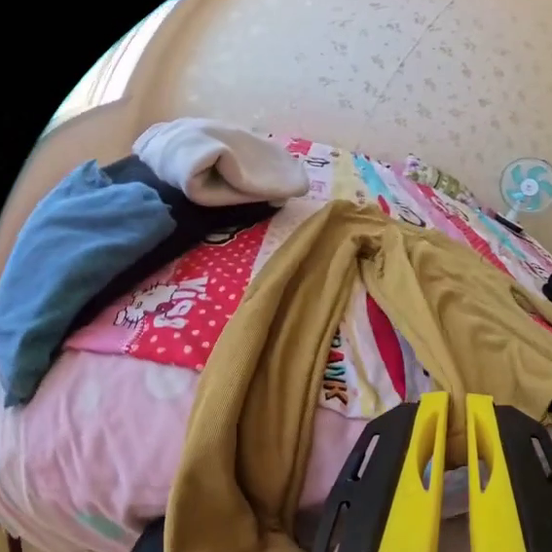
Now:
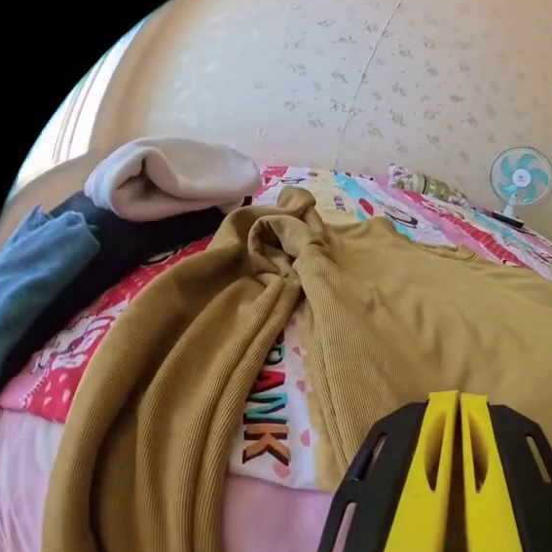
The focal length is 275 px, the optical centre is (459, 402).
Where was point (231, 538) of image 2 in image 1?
[313, 439]
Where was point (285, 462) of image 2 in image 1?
[345, 403]
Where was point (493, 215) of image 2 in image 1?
[496, 217]
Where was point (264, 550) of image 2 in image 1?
[330, 447]
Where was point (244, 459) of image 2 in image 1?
[326, 398]
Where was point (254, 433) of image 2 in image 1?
[329, 386]
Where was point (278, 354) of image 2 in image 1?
[338, 341]
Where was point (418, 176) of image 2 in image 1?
[432, 170]
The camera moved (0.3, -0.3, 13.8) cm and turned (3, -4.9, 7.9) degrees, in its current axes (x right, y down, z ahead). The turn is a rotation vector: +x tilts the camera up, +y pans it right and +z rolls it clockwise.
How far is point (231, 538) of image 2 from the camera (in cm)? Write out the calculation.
Match in image 1: (313, 439)
Lens distortion: too large to triangulate
Depth by eye ≈ 9.2 cm
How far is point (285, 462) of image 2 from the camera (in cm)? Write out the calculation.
Match in image 1: (345, 403)
Lens distortion: too large to triangulate
Depth by eye ≈ 12.1 cm
